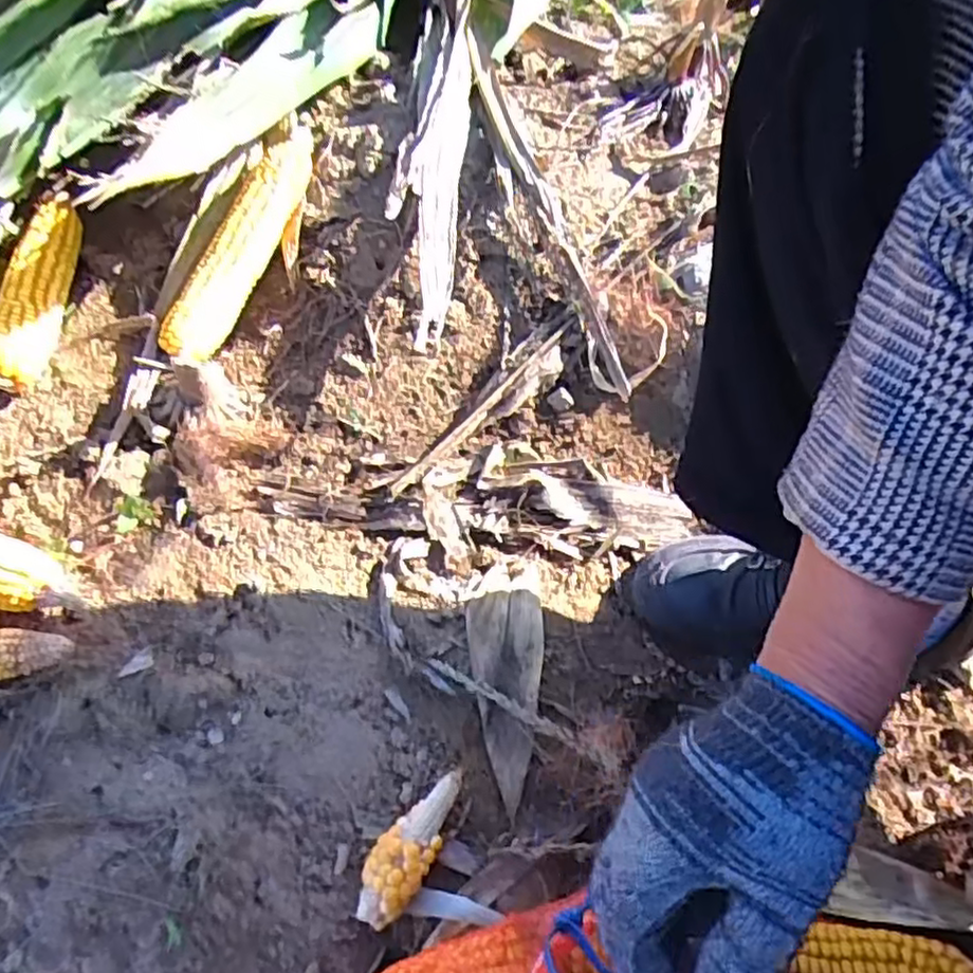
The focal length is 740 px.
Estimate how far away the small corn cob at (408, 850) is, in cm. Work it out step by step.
Edge pixels: (455, 769), (372, 929)
True span ≈ 11.8 cm
Apparent span = √((455 - 372)² + (929 - 769)²) = 180 px
Distance = focal length · true span / apparent span = 740 · 11.8 / 180 = 48.5 cm
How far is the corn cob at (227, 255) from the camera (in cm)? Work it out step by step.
Edge pixels: (310, 127), (176, 362)
True span ≈ 24.7 cm
Apparent span = √((310 - 176)² + (362 - 127)²) = 271 px
Distance = focal length · true span / apparent span = 740 · 24.7 / 271 = 67.4 cm
